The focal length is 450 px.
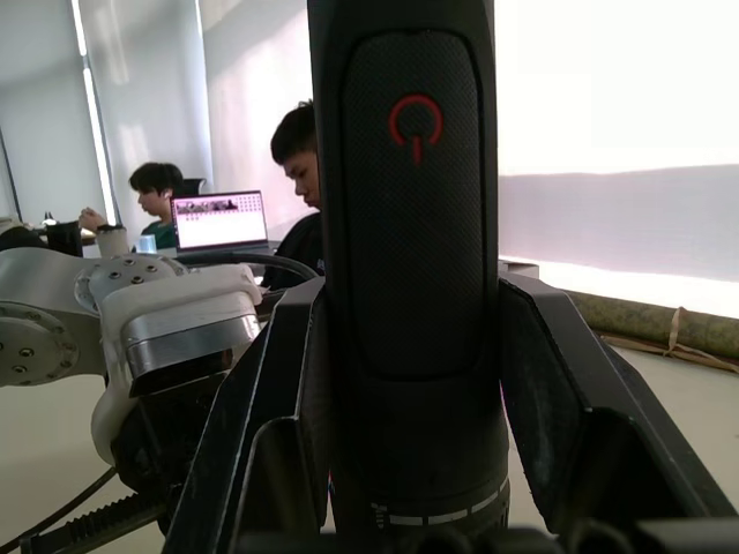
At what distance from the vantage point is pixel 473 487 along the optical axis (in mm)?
86

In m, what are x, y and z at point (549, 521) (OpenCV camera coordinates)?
(0.027, 0.037, 0.067)

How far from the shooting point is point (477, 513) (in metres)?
0.087

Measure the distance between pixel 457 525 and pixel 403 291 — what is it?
4.8cm

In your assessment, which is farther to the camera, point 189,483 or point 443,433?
point 443,433

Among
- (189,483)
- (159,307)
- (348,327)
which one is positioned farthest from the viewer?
(159,307)

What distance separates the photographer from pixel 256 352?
0.237ft

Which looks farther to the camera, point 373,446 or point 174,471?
point 174,471

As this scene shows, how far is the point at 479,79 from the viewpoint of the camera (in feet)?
0.239

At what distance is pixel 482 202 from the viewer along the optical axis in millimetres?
77

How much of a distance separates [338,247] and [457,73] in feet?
0.112

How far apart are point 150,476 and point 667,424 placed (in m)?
0.179

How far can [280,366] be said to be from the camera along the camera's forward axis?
6.5 cm

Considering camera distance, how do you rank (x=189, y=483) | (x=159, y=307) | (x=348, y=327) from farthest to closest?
1. (x=159, y=307)
2. (x=348, y=327)
3. (x=189, y=483)

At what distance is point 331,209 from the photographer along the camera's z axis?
0.079 m

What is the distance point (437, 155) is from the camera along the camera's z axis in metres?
0.073

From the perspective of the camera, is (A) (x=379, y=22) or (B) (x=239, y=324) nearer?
(A) (x=379, y=22)

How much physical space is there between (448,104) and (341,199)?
2.3 cm

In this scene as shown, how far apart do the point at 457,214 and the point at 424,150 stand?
0.039 ft

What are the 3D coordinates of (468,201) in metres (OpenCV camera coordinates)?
(0.017, -0.012, 0.075)

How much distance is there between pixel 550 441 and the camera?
0.064 metres

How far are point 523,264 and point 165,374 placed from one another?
65.8 cm

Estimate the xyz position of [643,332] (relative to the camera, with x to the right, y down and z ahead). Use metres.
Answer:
(0.352, 0.076, 0.566)
